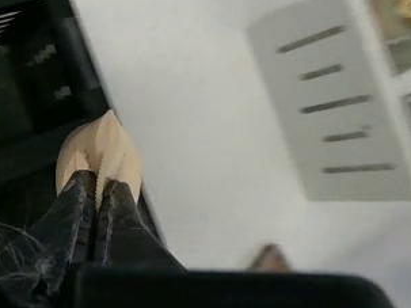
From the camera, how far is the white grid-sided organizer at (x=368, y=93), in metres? 0.463 m.
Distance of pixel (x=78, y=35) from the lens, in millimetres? Its depth is about 305 mm.
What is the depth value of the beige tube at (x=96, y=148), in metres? 0.133 m from the camera.
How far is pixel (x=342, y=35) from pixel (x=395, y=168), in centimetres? Looks like 12.0 cm.
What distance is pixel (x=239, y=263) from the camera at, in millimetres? About 517 mm from the camera.
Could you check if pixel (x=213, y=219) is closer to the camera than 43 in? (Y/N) Y
